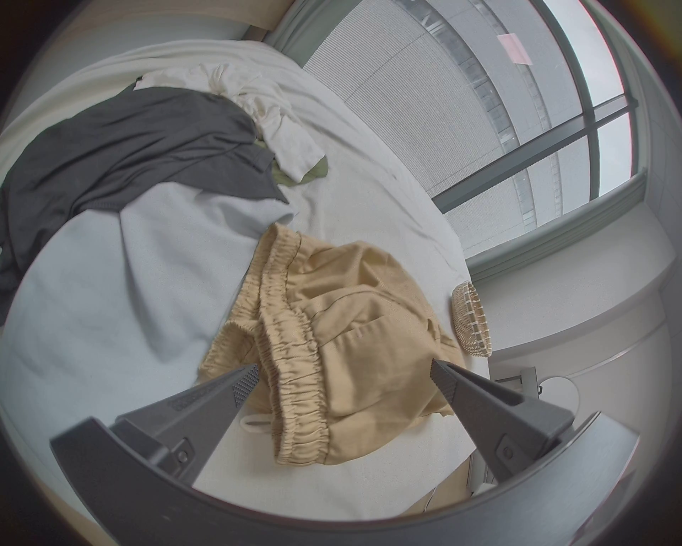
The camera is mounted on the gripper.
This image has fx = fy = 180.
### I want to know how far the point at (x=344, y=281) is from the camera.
~19.4cm

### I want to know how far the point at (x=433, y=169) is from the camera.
~114.0cm

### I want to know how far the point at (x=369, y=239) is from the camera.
~35.6cm

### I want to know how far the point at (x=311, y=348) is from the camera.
~11.4cm

